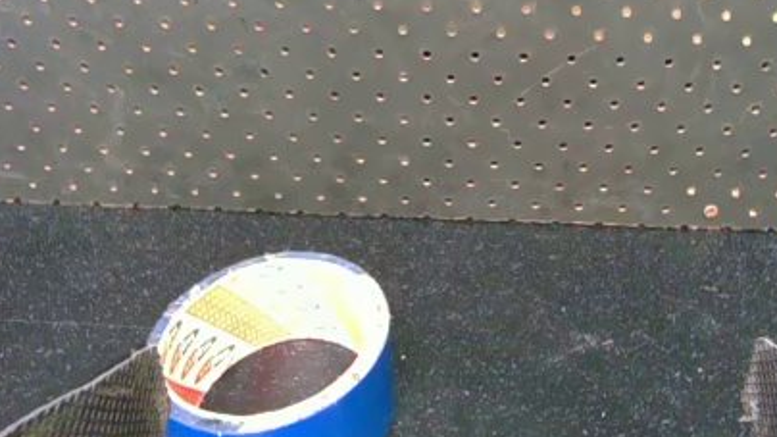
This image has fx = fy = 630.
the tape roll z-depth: 27.9 cm.
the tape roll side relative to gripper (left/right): Left.
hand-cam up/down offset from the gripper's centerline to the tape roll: 14.4 cm down.
